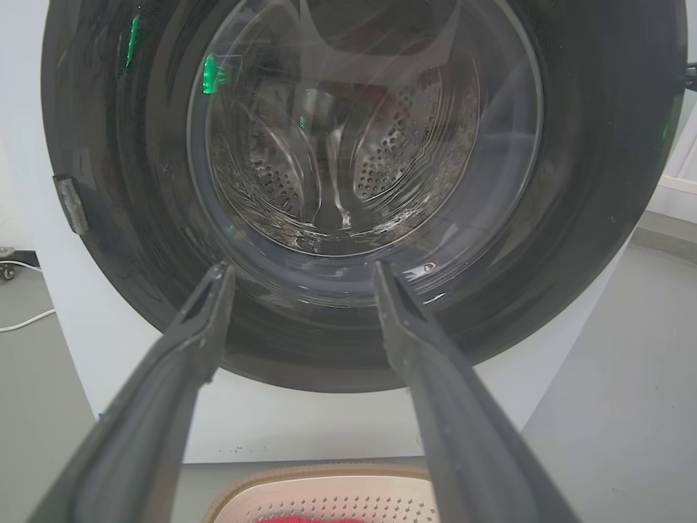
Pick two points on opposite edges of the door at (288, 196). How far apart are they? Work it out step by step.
Physical span ≈ 49.1 cm
Edges: (59, 196), (650, 196)
Span in the image = 650 − 59 = 591 px
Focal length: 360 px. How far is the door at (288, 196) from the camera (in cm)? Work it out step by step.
Distance = focal length × physical span / span in the image = 360 × 49.1 / 591 = 29.9 cm
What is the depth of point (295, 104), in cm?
33.2
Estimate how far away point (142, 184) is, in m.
0.296
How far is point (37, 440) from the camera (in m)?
0.571
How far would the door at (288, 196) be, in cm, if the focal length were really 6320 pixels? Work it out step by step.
Distance = focal length × physical span / span in the image = 6320 × 49.1 / 591 = 525.1 cm
